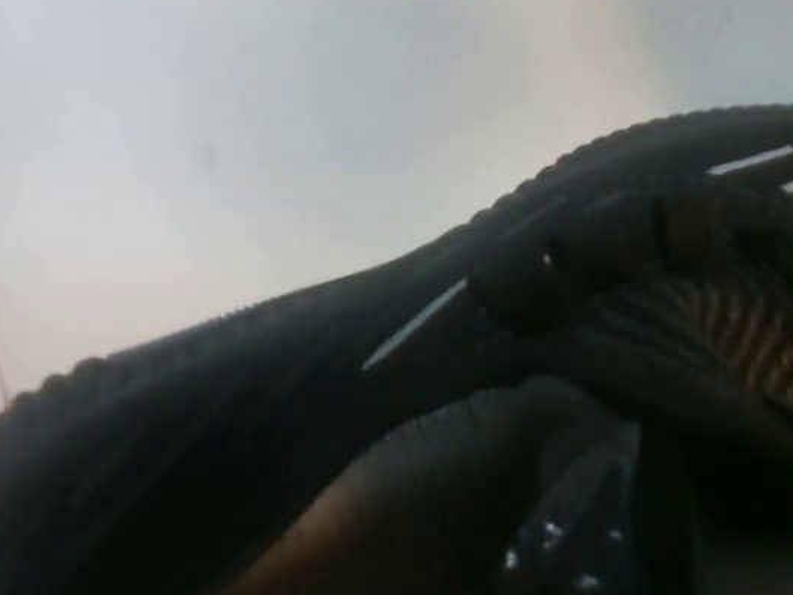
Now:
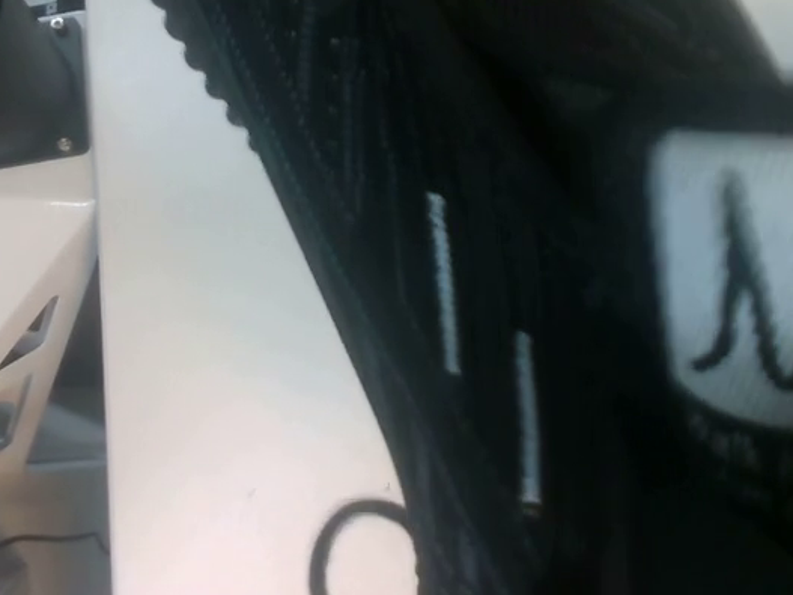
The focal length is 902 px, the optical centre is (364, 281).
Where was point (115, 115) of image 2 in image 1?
out of view
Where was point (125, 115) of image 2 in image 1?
[0, 288]
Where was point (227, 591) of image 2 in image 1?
out of view
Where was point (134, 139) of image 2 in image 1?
[18, 311]
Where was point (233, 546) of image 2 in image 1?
out of view
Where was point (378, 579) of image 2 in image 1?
out of view
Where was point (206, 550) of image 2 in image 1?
out of view
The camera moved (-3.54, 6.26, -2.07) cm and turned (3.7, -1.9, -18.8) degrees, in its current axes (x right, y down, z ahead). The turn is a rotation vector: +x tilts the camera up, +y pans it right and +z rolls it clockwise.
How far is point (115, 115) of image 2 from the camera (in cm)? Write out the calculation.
Match in image 1: out of view, so can't triangulate
Depth by eye ≈ 47.0 cm
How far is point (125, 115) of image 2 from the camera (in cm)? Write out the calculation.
Match in image 1: (0, 288)
Lens distortion: small
Without the rotation = (0, 288) rotated by (-3.7, 1.9, 18.8) degrees = (42, 233)
Shift in y = 233 - 115 = 118 px
Pixels from centre = 233 - 281 = -48 px
Depth = (focal length * move down - pixels from centre * move ahead) / shift = (902 * 6.26 - (-48) * (-2.07)) / 118 = (5646.52 - 99.36) / 118 = 5547.16 / 118 = 47.0 cm
